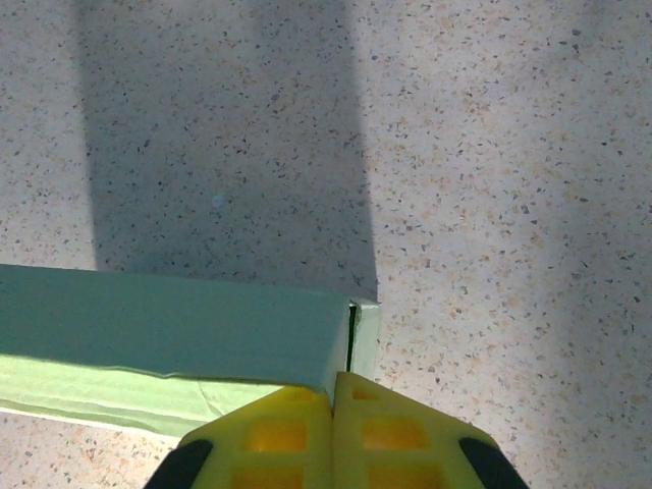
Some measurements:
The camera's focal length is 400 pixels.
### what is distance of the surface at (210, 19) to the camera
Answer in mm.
259

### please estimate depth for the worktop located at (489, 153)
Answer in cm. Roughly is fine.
21

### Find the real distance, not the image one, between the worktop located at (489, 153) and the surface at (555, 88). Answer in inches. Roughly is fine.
2

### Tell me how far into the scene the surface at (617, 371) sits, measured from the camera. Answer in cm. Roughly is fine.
18

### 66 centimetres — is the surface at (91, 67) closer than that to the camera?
yep

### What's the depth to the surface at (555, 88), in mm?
212

